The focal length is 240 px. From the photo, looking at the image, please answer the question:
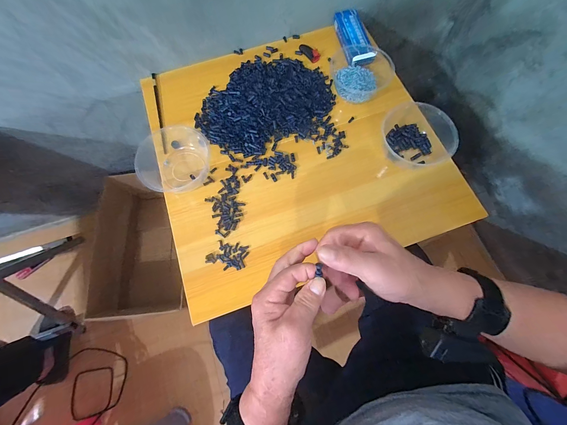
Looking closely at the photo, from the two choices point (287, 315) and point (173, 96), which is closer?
point (287, 315)

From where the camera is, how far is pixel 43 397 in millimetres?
841

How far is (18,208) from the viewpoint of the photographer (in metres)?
0.88

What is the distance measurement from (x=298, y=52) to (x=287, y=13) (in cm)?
8.4

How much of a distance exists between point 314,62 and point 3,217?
3.808 ft

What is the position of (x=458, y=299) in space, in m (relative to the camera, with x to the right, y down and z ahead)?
(0.174, 0.086, 0.243)

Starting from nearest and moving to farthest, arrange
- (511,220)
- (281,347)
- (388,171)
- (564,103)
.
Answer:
(281,347), (388,171), (564,103), (511,220)

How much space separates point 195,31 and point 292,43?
0.23 metres

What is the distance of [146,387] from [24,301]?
47.4 cm

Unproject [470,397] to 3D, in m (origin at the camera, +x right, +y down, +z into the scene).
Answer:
(0.259, 0.257, 0.338)

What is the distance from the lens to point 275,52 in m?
0.61

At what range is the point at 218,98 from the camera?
1.845 ft

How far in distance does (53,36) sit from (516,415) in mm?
1000

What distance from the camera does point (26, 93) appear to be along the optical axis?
21.77 inches

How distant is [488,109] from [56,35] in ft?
3.64

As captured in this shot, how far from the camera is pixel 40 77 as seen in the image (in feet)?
1.77

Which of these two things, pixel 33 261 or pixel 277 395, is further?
pixel 33 261

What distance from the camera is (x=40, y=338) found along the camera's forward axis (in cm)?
76.6

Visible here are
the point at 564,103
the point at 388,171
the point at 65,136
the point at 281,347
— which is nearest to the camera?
the point at 281,347

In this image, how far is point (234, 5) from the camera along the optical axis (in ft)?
1.74

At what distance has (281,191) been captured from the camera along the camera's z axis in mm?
501

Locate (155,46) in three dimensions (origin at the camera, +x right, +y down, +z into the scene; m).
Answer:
(-0.291, -0.379, 0.556)

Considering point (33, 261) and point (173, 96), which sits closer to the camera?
point (173, 96)
